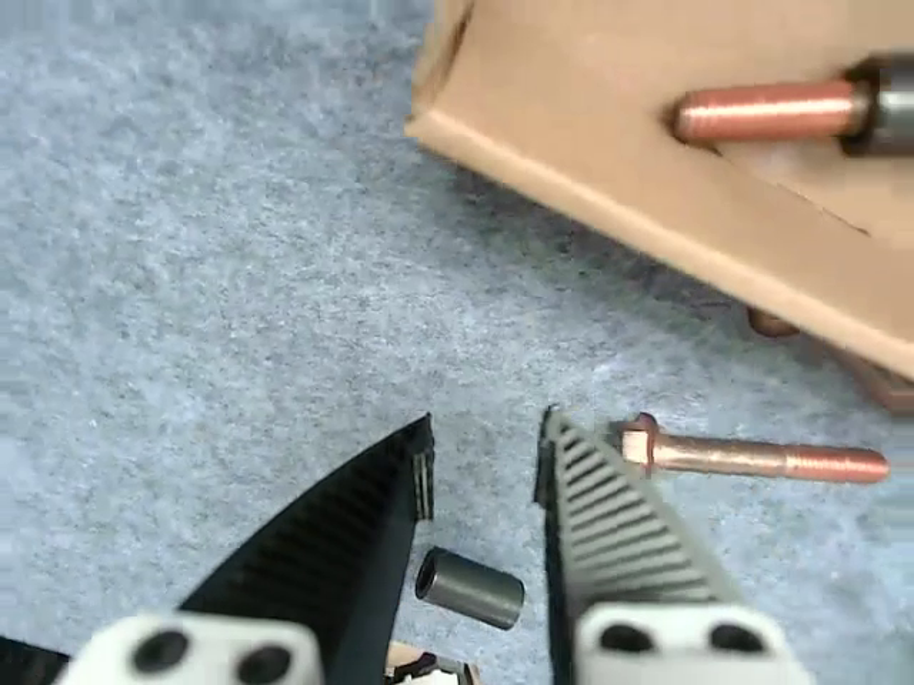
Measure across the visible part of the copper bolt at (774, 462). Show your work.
True span ≈ 6.9 cm
Endpoints: (621, 438), (881, 480)
Span in pixels = √((881 - 621)² + (480 - 438)²) = 263 px
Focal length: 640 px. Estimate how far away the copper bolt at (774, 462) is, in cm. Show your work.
Depth = focal length · true span / span in pixels = 640 · 6.9 / 263 = 16.8 cm
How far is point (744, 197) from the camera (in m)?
0.11
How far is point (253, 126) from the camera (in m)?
0.14
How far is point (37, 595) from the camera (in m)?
0.27
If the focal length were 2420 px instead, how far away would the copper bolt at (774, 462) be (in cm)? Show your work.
Depth = focal length · true span / span in pixels = 2420 · 6.9 / 263 = 63.5 cm
